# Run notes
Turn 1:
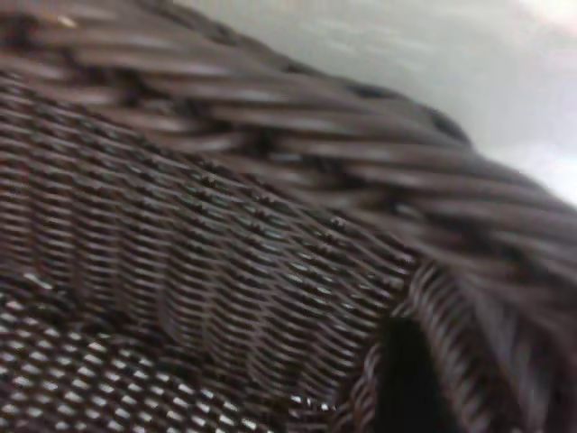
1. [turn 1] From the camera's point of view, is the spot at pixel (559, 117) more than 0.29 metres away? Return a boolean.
false
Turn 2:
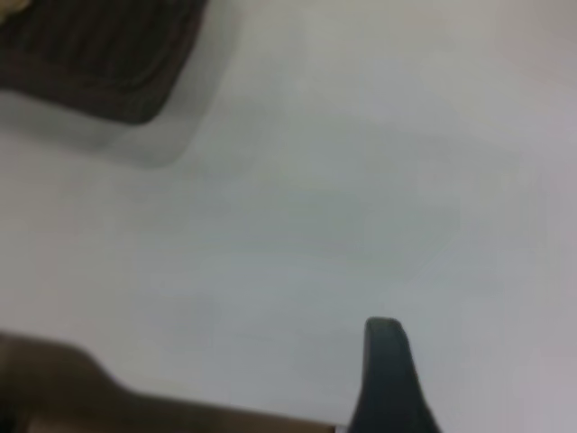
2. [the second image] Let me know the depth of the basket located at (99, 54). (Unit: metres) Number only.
0.505
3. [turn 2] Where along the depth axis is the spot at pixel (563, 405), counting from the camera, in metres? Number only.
0.408
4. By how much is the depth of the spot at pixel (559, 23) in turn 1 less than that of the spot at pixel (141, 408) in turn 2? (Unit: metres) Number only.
0.250
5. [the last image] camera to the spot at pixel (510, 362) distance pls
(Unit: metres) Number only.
0.419
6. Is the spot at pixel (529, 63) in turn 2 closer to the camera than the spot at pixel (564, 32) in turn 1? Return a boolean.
false
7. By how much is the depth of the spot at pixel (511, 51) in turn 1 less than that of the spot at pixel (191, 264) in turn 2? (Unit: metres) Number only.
0.287
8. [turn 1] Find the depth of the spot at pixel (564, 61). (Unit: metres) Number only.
0.148
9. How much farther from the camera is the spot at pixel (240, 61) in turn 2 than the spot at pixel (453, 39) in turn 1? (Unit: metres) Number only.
0.364
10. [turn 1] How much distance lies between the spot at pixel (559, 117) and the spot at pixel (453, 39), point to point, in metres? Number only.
0.038
